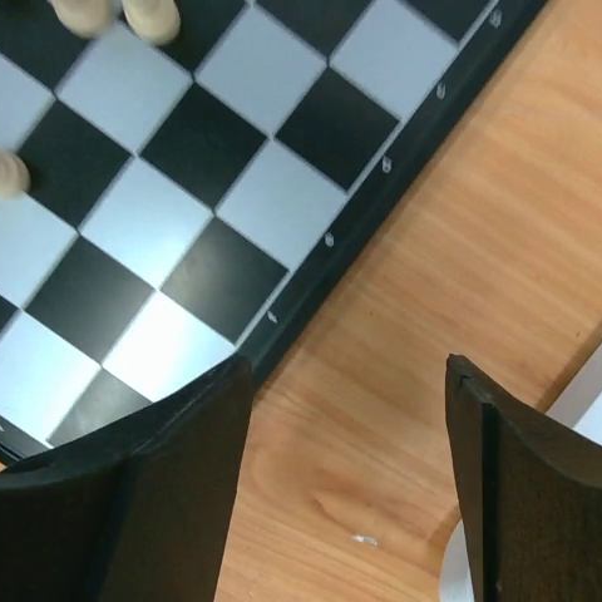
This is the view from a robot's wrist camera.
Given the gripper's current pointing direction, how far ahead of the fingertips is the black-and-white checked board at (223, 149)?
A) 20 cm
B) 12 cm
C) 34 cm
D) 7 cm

D)

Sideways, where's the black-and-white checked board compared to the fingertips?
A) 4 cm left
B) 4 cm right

A)

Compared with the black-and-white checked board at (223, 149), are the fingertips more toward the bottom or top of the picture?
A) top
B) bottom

B)

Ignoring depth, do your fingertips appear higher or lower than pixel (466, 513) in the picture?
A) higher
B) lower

A)

